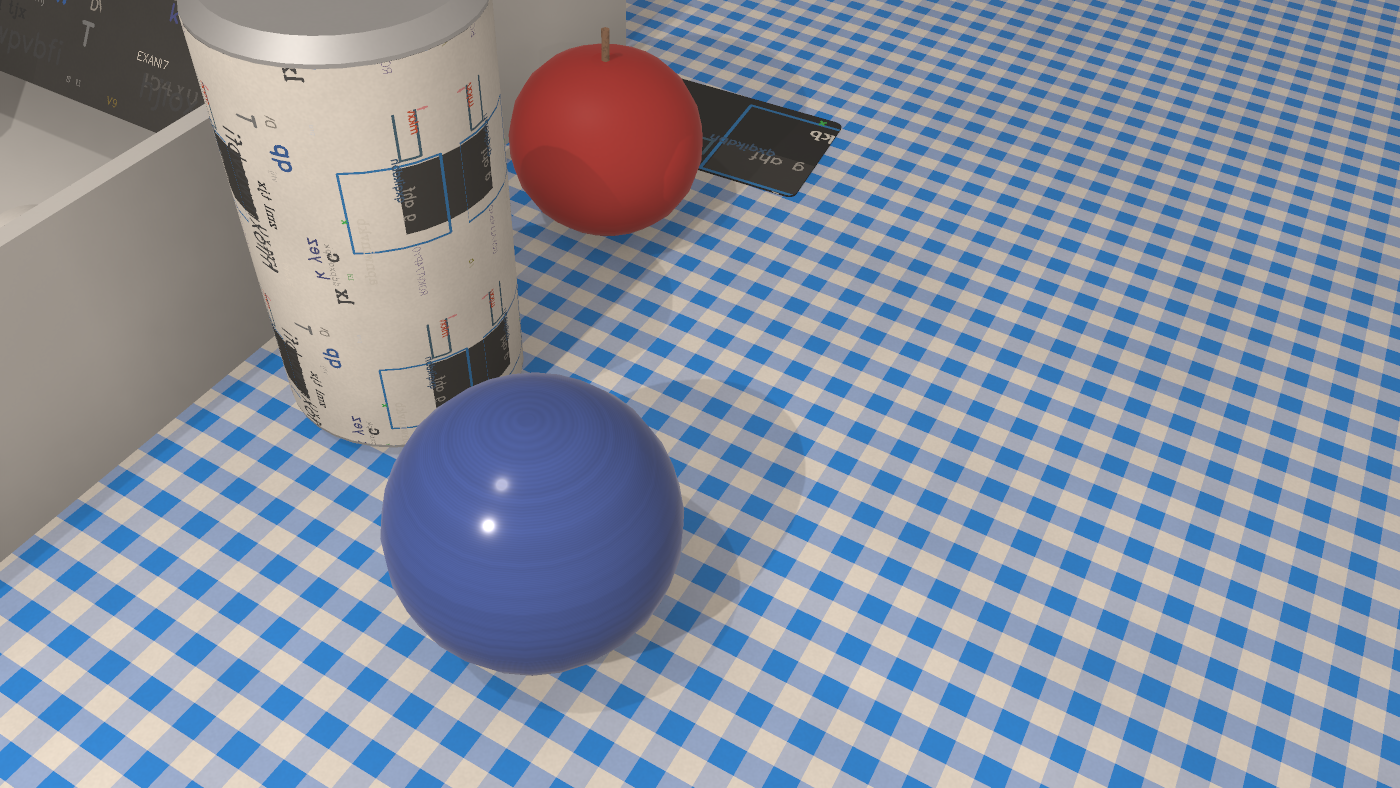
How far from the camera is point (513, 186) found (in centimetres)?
39.6

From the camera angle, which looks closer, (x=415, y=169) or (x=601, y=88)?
(x=415, y=169)

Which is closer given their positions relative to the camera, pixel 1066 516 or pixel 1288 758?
pixel 1288 758

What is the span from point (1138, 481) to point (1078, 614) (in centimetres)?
5.2

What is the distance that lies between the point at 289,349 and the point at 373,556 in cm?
5.8

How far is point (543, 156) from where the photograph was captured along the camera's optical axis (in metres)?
0.343

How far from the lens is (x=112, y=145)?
1.299 ft

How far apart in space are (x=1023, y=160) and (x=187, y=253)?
292 millimetres

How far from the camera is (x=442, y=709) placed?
25.5cm

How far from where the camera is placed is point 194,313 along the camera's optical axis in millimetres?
304

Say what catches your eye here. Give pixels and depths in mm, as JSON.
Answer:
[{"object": "can", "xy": [368, 196], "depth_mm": 245}]

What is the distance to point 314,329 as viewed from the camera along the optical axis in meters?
0.275

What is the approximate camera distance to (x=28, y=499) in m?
0.277

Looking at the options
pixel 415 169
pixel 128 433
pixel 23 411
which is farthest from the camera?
pixel 128 433

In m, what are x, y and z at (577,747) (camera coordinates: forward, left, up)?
(0.250, 0.027, -0.079)

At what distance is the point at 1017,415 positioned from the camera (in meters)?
0.329

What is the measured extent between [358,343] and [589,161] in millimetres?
99

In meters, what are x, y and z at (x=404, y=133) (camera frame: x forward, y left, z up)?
(0.239, 0.063, 0.055)
